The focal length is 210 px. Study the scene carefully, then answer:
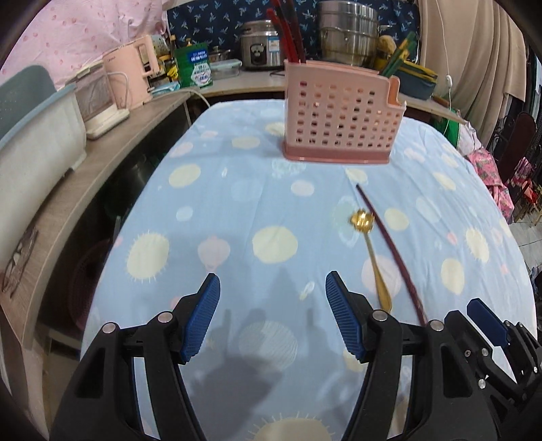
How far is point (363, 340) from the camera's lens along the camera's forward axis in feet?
0.199

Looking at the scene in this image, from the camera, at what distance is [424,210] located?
0.772 ft

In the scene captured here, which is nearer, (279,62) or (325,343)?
(325,343)

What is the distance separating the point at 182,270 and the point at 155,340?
0.474 feet

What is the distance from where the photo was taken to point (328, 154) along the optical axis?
296 mm

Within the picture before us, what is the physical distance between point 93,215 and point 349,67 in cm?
75.9

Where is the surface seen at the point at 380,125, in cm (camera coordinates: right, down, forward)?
(16.1, -13.9, 25.5)

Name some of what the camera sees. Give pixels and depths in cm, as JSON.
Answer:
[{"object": "pink kettle", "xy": [134, 71], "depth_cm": 42.2}, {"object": "green canister", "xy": [196, 66], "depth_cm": 54.2}]

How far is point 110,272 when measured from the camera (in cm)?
19.0

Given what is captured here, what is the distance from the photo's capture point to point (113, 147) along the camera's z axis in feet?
1.043

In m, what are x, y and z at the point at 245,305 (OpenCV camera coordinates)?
(-0.023, 0.075, 0.172)

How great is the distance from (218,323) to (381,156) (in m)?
0.331

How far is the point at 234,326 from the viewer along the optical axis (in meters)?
0.160

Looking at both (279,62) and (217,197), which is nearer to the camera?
(217,197)

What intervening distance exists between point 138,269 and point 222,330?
11.9cm

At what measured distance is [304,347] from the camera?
0.147 meters

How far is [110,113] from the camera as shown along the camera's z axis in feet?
1.323

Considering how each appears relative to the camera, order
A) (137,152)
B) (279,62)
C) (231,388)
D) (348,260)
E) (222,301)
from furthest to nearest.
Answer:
1. (279,62)
2. (137,152)
3. (348,260)
4. (222,301)
5. (231,388)
